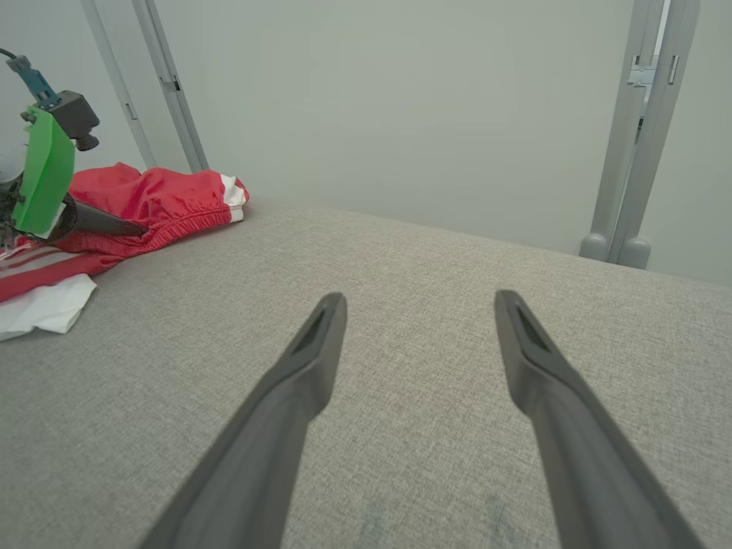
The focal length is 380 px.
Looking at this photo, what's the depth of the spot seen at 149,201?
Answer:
About 14.9 inches
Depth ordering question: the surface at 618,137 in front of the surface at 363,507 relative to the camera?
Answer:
No
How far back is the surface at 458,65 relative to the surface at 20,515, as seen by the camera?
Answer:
About 14.7 inches
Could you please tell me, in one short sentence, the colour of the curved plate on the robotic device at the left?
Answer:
The curved plate is bright green.
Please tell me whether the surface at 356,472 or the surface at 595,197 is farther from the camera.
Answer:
The surface at 595,197
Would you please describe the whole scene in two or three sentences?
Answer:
Two grey gripper fingers reach in from the bottom of the view over a plain, fabric-like surface. At the left, part of another robotic device is beside some bunched-up cloth. Pale panels with metal-look posts stand in the background.
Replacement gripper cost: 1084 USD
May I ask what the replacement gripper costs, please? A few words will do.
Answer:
1084 USD
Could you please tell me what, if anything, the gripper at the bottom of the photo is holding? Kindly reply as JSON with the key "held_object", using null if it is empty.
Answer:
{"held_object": null}
